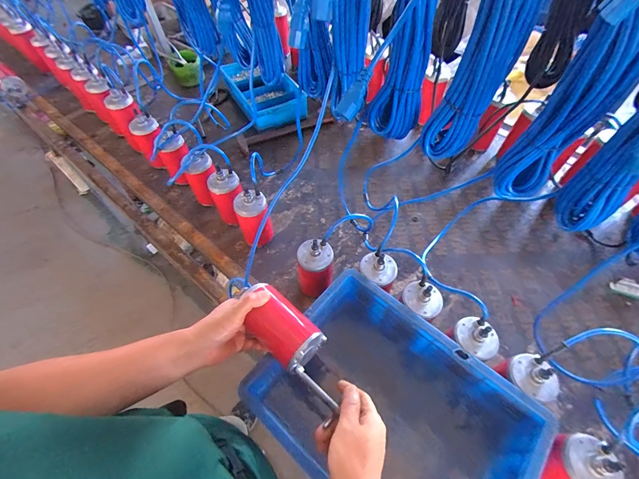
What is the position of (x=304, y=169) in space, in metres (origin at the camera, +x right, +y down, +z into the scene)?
(-0.045, -0.216, 0.951)

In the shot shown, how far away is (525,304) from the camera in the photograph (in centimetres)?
71.2

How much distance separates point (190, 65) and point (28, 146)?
143.2 centimetres

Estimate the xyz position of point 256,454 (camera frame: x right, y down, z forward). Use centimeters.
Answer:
(-9.3, 31.6, 45.2)

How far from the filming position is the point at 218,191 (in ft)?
2.381

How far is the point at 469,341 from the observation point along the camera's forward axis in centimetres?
52.6

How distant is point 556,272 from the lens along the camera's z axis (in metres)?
0.764

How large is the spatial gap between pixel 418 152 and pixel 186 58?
90.0 centimetres

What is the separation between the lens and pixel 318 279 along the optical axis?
2.361ft

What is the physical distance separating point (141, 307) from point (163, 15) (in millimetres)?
1382

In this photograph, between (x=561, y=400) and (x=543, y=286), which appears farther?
(x=543, y=286)

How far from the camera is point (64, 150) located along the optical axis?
3.427 feet

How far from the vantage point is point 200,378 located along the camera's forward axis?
4.334ft

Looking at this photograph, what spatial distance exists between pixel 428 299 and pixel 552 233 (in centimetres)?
50.2

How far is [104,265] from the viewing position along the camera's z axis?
5.439ft

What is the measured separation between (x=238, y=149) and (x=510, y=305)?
875 mm

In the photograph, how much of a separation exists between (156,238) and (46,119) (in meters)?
0.773

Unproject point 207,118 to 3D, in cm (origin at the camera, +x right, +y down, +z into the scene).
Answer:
(-38.5, -41.4, 105.7)

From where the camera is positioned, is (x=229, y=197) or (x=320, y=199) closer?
(x=229, y=197)

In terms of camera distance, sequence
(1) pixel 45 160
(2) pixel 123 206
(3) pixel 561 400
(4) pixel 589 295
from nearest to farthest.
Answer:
(3) pixel 561 400, (4) pixel 589 295, (2) pixel 123 206, (1) pixel 45 160

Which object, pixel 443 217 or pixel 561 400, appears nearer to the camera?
pixel 561 400

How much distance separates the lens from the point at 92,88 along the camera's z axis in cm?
91.7

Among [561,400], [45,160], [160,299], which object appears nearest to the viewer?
[561,400]
